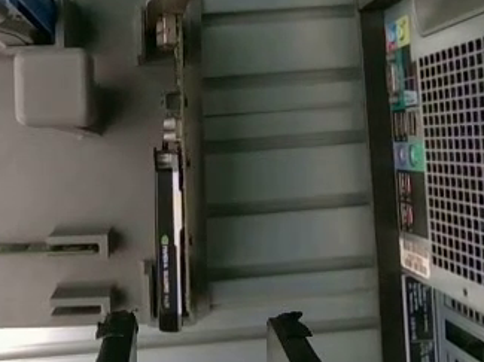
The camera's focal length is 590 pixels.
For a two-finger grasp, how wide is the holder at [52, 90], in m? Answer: Just about 0.030 m.
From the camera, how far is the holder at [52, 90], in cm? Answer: Somewhere near 22.0 cm.
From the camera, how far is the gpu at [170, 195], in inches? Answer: 11.2 in or so.
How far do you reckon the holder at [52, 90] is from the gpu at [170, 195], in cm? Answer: About 9.0 cm, straight-line.
